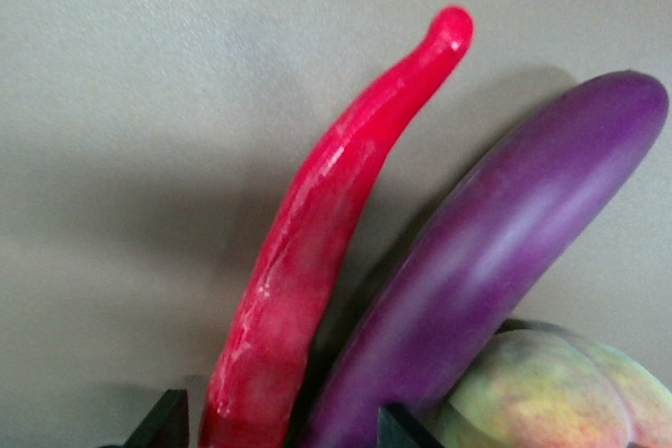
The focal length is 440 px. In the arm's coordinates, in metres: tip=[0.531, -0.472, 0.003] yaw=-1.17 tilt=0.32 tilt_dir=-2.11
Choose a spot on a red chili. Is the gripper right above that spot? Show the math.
Red chili: pixel (258, 373)
Going straight down, the gripper lands at: (286, 409)
Error right in the image ≈ -0.009 m
Error up in the image ≈ 0.027 m
Image right, in the arm's axes = (cos(yaw), sin(yaw)) = (cos(-1.17), sin(-1.17)) = (0.390, -0.921)
Image up, in the arm's axes = (-sin(yaw), cos(yaw)) = (0.921, 0.390)
Move = error right * image right + error up * image up = -0.009 * (0.390, -0.921) + 0.027 * (0.921, 0.390) = (0.021, 0.019) m
Goal = tip + move = (0.531, -0.472) + (0.021, 0.019) = (0.552, -0.453) m
Distance to move = sqrt(0.021^2 + 0.019^2) = 0.028 m
Lined up (within 0.02 m)? 0.028 >= 0.02, so no
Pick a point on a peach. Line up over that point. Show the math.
Peach: pixel (548, 397)
Going straight down, the gripper lands at: (286, 409)
Error right in the image ≈ 0.074 m
Error up in the image ≈ 0.025 m
Image right, in the arm's axes = (cos(yaw), sin(yaw)) = (cos(-1.17), sin(-1.17)) = (0.390, -0.921)
Image up, in the arm's axes = (-sin(yaw), cos(yaw)) = (0.921, 0.390)
Move = error right * image right + error up * image up = 0.074 * (0.390, -0.921) + 0.025 * (0.921, 0.390) = (0.052, -0.058) m
Goal = tip + move = (0.531, -0.472) + (0.052, -0.058) = (0.583, -0.530) m
Distance to move = sqrt(0.052^2 + (-0.058)^2) = 0.078 m
Already lined up (within 0.02 m)? 0.078 >= 0.02, so no
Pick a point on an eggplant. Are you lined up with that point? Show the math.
Eggplant: pixel (509, 218)
Going straight down, the gripper lands at: (286, 409)
Error right in the image ≈ 0.062 m
Error up in the image ≈ 0.078 m
Image right, in the arm's axes = (cos(yaw), sin(yaw)) = (cos(-1.17), sin(-1.17)) = (0.390, -0.921)
Image up, in the arm's axes = (-sin(yaw), cos(yaw)) = (0.921, 0.390)
Move = error right * image right + error up * image up = 0.062 * (0.390, -0.921) + 0.078 * (0.921, 0.390) = (0.096, -0.027) m
Goal = tip + move = (0.531, -0.472) + (0.096, -0.027) = (0.627, -0.499) m
Distance to move = sqrt(0.096^2 + (-0.027)^2) = 0.100 m
Lined up (within 0.02 m)? 0.100 >= 0.02, so no
